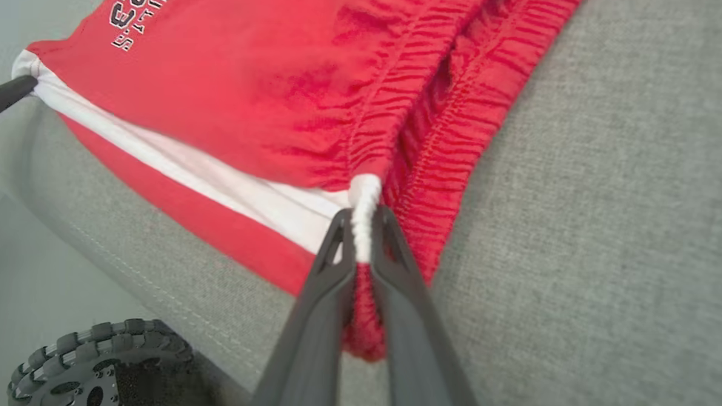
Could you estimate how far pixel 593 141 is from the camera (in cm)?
10.6

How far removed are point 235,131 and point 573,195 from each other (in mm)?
125

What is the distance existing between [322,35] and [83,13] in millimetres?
244

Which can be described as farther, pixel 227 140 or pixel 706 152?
pixel 227 140

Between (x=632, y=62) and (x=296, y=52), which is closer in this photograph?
(x=632, y=62)

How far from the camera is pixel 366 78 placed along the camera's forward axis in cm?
13.1

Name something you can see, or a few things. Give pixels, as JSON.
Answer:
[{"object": "elastic waistband", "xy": [447, 72]}, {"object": "treaded wheel", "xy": [99, 360]}]

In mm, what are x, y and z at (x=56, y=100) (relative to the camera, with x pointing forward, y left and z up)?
(234, 204, 69)

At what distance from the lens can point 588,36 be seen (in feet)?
0.362

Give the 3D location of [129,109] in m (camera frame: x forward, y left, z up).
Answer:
(0.192, 0.125, 0.051)

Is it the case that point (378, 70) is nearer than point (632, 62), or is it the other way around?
point (632, 62)

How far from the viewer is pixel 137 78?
0.653 ft

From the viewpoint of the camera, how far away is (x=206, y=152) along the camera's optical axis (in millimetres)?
161

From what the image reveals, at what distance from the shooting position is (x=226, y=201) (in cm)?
15.4

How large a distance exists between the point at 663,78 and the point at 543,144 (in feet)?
0.120

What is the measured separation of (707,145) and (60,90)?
1.088ft

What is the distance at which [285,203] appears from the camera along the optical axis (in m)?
0.139

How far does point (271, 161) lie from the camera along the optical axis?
14.1cm
